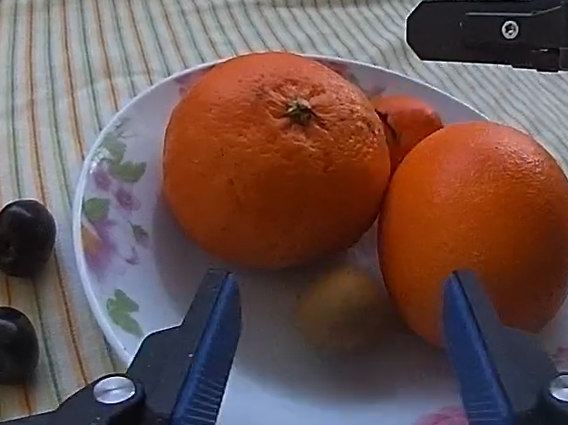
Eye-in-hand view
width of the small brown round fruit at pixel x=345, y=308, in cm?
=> 2.7 centimetres, roughly.
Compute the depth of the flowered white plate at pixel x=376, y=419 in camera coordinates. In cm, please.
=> 13.7 centimetres or so.
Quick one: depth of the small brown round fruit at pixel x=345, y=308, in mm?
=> It's about 152 millimetres away.
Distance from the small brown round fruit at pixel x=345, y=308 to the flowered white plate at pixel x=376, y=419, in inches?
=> Straight line: 1.3 inches.
